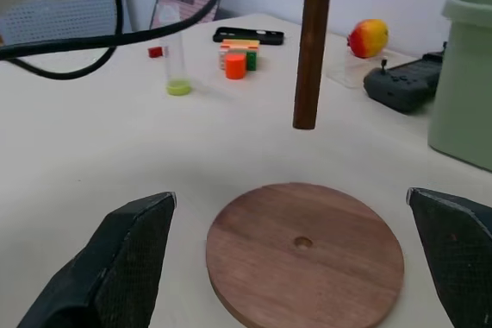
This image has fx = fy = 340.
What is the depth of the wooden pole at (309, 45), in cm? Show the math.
Actual size ≈ 1.2 cm
Opposite edges: (300, 45), (324, 47)
Size in the image = √((324 − 300)² + (47 − 45)²) = 24 px
Distance from the camera = focal length × actual size ÷ size in the image = 340 × 1.2 ÷ 24 = 17.0 cm
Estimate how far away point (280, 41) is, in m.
0.663
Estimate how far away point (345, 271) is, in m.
0.234
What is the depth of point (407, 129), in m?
0.419
